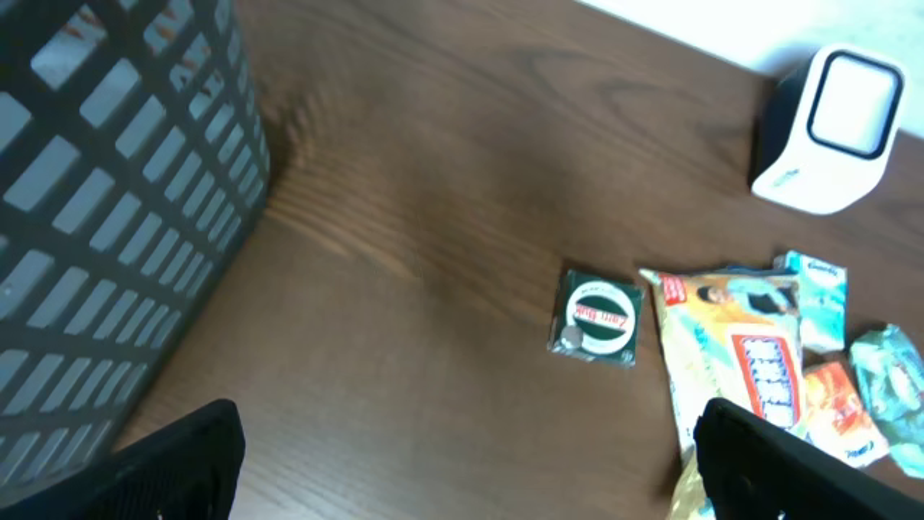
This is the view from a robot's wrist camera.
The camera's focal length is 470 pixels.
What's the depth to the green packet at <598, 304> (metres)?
It's 0.362 m away.

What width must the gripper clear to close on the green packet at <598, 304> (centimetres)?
6.5 cm, roughly.

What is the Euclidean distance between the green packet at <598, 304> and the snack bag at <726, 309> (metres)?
I get 0.093 m.

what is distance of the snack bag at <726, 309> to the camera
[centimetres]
It's about 34.6 cm away.

